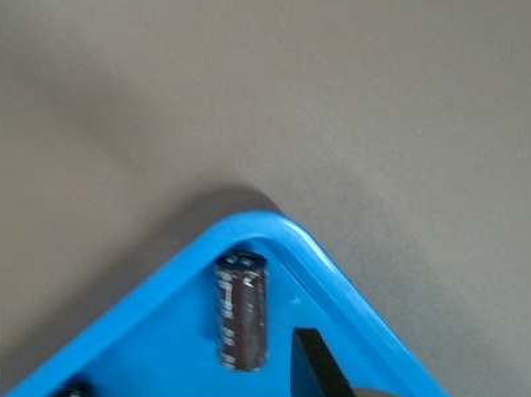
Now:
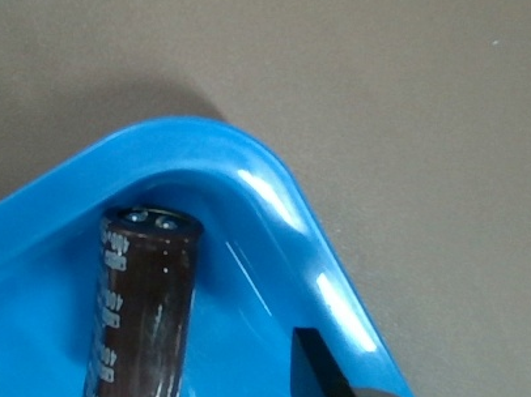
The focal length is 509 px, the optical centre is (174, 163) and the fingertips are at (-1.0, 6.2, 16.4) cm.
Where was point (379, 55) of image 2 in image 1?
[354, 153]
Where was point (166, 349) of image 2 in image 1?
[257, 326]
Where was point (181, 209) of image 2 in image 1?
[253, 251]
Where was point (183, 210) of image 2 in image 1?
[254, 252]
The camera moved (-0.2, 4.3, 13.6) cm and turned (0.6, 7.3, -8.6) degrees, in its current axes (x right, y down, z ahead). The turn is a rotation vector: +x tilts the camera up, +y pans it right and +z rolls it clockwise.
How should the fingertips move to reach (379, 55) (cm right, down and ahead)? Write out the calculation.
Same point in image 1: (354, 153)
Lens distortion: small
With the camera's turn undone = (354, 153) rotated by (-0.6, -7.3, 8.6) degrees = (283, 180)
Shift in y = 180 - 55 = 125 px
Pixels from centre = 180 - 163 = 17 px
Depth = (focal length * move down - pixels from centre * move ahead) / shift = (509 * 4.3 - 17 * 13.6) / 125 = (2188.7 - 231.2) / 125 = 1957.5 / 125 = 15.7 cm
Right of the camera = (x - centre x) * depth / focal length = (379 - 174) * 15.7 / 509 = 6.3 cm
Down from the camera = (y - centre y) * depth / focal length = (55 - 163) * 15.7 / 509 = -3.3 cm
Offset = (right, down, depth) - fingertips = (6.3, -3.3, 15.7) - (-1.0, 6.2, 16.4) = (7.3, -9.5, -0.7) cm
If I closed now, would that point be between the fingertips? no
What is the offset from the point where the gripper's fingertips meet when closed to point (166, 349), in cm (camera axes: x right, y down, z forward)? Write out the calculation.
Same point in image 1: (257, 326)
Lens distortion: small, but the shift is too small to rely on once the turn is undone
Depth by eye ≈ 13.7 cm
Right of the camera = (x - centre x) * depth / focal length = (166 - 174) * 13.7 / 509 = -0.2 cm
Down from the camera = (y - centre y) * depth / focal length = (349 - 163) * 13.7 / 509 = 5.0 cm
Offset = (right, down, depth) - fingertips = (-0.2, 5.0, 13.7) - (-1.0, 6.2, 16.4) = (0.8, -1.2, -2.7) cm
If I closed now, would that point be between the fingertips? maybe
